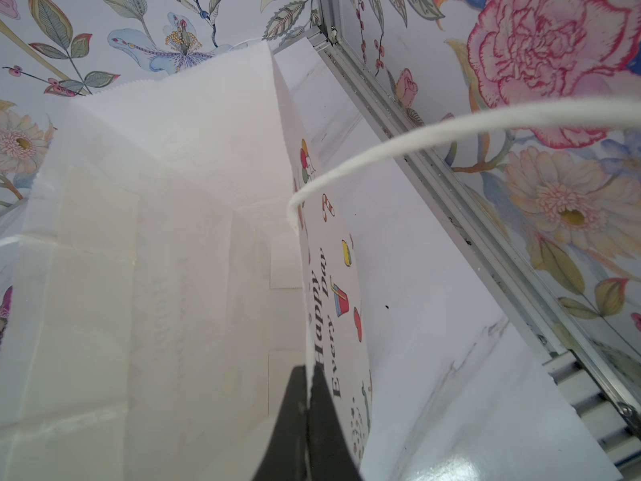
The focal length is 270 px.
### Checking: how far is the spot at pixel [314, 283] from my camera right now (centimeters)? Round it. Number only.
11

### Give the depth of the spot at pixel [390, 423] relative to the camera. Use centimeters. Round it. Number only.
31

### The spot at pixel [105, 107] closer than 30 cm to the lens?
yes

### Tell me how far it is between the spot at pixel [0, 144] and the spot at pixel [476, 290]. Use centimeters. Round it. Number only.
83

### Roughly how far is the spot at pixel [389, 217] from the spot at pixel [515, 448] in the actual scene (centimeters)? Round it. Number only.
26

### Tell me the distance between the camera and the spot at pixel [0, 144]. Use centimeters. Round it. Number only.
46

